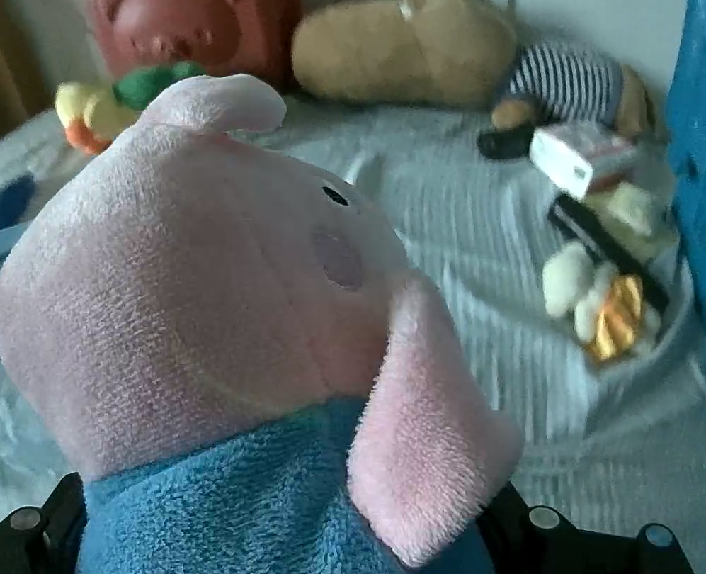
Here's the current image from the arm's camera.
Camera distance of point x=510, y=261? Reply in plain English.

The photo places point x=510, y=261 at a depth of 36.1 centimetres.

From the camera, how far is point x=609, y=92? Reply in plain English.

The z-distance from the camera to point x=609, y=92 is 43.9 centimetres.

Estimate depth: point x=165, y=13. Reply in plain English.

The estimated depth of point x=165, y=13 from the camera is 43.5 centimetres.

